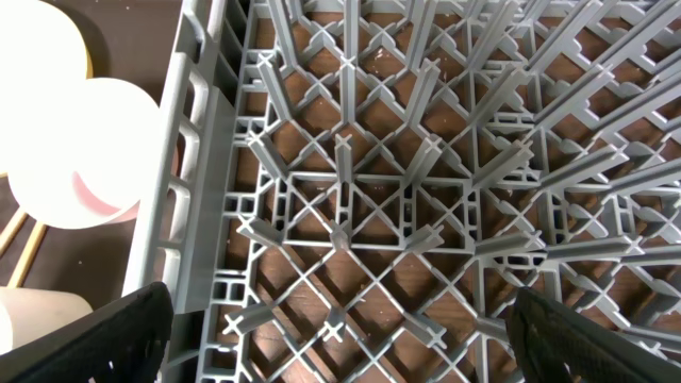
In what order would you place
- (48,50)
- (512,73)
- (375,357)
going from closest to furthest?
(512,73) → (375,357) → (48,50)

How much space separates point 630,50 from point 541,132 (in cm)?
8.8

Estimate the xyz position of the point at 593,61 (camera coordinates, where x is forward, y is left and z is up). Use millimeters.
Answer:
(306, -229, 115)

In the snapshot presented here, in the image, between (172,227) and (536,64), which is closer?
(172,227)

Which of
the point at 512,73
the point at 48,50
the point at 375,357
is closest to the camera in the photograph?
the point at 512,73

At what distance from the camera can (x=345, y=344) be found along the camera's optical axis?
26.4 centimetres

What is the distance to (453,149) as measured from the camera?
0.941 ft

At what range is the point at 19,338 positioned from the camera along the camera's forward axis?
0.20 metres

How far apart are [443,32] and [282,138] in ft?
0.56

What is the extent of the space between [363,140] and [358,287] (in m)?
0.12

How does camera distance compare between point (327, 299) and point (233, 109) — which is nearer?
point (327, 299)

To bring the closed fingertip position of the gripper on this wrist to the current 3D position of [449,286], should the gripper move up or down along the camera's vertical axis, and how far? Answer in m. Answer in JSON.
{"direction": "down", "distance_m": 0.036}

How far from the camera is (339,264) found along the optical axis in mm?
277

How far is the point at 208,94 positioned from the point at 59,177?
0.486 ft

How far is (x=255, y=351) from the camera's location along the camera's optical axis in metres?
0.26

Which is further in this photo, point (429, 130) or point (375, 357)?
point (429, 130)

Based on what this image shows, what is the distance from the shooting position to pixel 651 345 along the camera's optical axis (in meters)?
0.23

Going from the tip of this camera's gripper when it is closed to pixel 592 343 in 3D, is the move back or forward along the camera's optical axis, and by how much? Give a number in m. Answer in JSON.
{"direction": "back", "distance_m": 0.027}

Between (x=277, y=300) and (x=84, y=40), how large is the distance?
31.8cm

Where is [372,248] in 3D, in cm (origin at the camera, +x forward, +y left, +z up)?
(26.4, -2.7, -4.5)

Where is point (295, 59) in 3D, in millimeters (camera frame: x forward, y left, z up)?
(301, 37, 114)

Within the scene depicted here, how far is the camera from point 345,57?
0.29m

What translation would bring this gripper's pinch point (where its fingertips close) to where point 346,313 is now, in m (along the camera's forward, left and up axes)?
(0.173, -0.007, -0.061)

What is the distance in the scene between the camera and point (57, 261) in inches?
11.13

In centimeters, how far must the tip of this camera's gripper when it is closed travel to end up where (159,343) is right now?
4.6

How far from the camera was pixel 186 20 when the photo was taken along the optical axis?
0.742 ft

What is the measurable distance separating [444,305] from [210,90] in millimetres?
237
